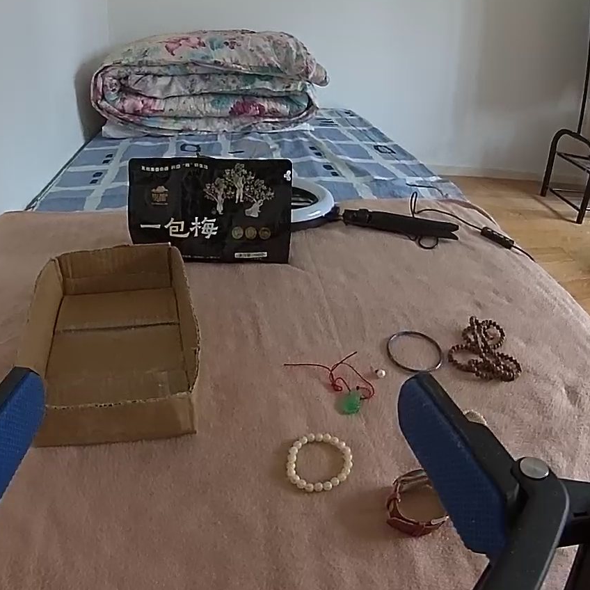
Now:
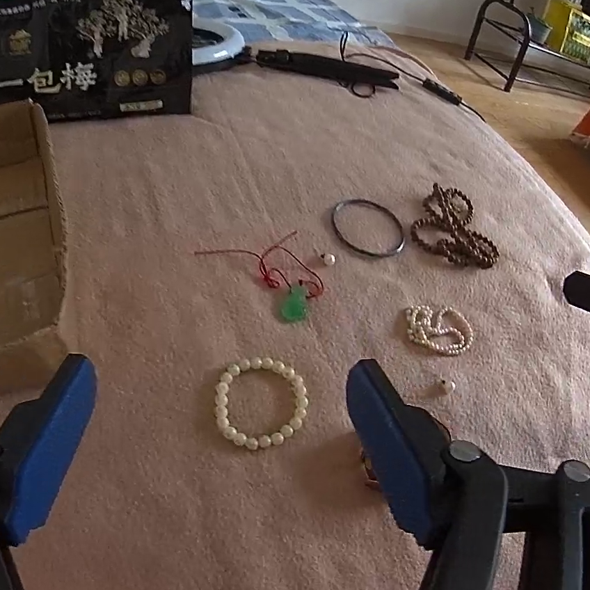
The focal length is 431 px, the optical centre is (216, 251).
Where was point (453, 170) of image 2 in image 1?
[493, 305]
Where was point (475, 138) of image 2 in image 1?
[519, 277]
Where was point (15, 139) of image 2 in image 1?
[154, 271]
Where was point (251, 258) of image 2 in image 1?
[323, 370]
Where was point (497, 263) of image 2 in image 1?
[518, 376]
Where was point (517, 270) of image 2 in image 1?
[537, 381]
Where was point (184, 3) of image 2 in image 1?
[286, 175]
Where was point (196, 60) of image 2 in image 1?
[294, 219]
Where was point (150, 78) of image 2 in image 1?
[258, 234]
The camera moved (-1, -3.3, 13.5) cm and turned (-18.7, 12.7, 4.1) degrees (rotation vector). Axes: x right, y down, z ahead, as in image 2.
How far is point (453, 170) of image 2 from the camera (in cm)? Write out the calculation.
Match in image 1: (493, 305)
Lens distortion: too large to triangulate
Depth by eye ≈ 44.1 cm
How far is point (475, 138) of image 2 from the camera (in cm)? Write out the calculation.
Match in image 1: (519, 277)
Lens distortion: too large to triangulate
Depth by eye ≈ 50.1 cm
